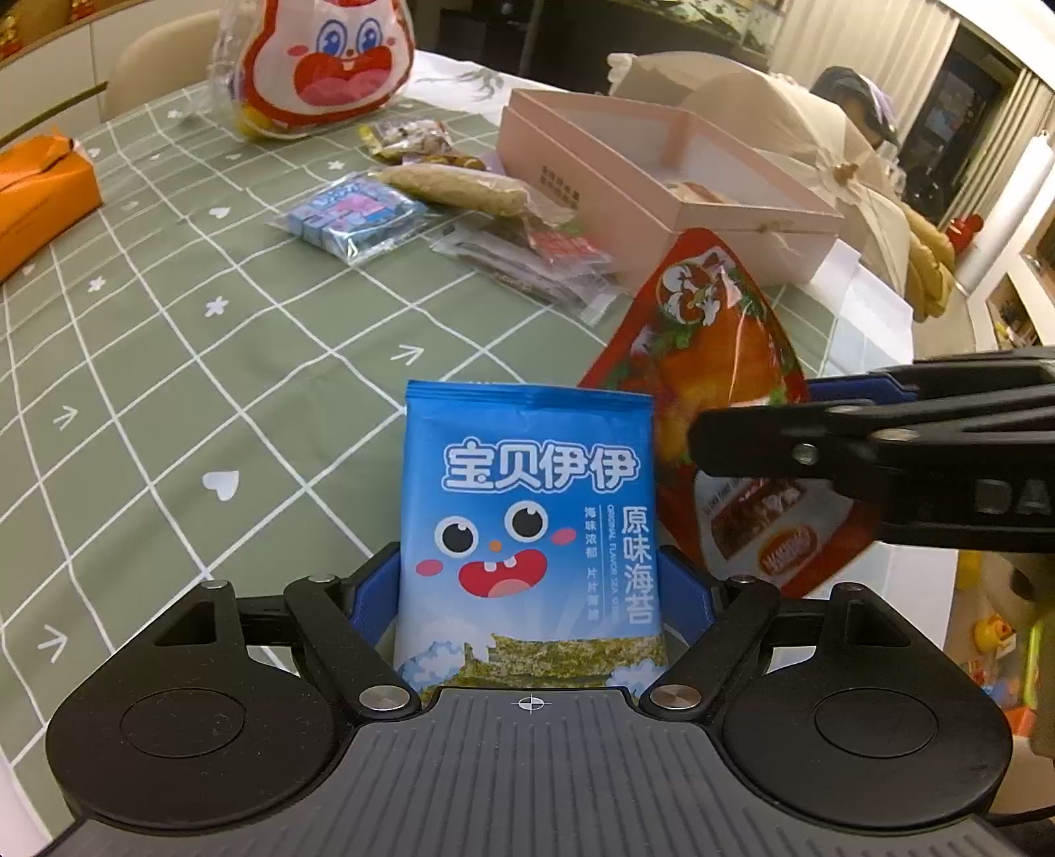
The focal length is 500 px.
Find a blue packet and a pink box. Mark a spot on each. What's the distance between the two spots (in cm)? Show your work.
Blue packet: at (529, 548), depth ~ 13.9 cm
Pink box: at (602, 155), depth ~ 25.1 cm
Offset in the image plane ~ 19.9 cm
Depth offset = 25.1 - 13.9 = 11.2 cm
Distance = sqrt(offset in the image plane**2 + depth offset**2) = sqrt(19.9**2 + 11.2**2) = 22.8 cm
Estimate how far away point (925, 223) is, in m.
1.471
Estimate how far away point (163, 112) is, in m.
0.338
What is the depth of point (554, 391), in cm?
16.0
